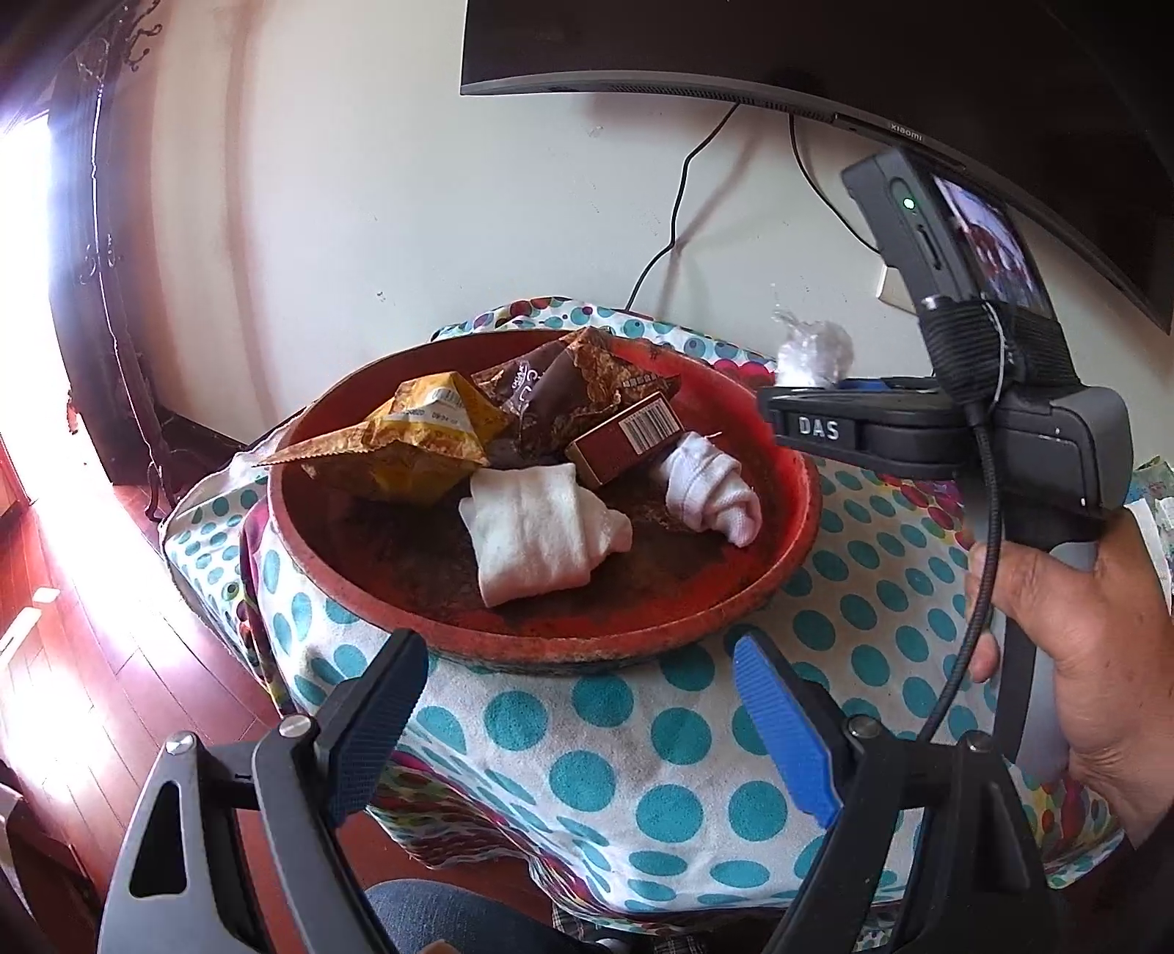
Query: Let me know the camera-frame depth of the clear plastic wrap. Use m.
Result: 0.193 m
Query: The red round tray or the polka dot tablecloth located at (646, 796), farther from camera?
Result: the red round tray
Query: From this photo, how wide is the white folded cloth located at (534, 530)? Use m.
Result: 0.061 m
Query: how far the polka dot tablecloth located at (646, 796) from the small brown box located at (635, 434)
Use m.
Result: 0.181 m
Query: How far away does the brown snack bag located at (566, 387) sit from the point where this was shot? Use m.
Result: 0.268 m
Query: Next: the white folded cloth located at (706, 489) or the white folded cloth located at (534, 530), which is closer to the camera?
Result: the white folded cloth located at (534, 530)
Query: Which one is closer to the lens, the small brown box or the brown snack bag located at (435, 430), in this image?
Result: the brown snack bag
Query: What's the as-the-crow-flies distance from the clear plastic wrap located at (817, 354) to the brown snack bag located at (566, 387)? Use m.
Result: 0.147 m
